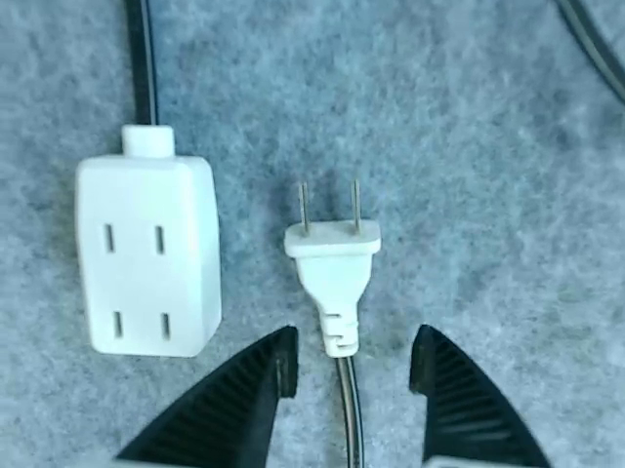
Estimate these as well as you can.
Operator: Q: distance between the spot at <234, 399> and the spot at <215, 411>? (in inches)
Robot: 0.2 inches.
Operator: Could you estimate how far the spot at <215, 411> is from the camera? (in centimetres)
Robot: 9.2 centimetres.
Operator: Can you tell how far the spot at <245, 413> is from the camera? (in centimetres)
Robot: 9.3 centimetres.
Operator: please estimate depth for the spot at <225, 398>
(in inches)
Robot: 3.7 inches.
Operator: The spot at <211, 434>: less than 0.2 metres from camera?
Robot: Yes.
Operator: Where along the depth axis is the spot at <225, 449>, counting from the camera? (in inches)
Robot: 3.3 inches.
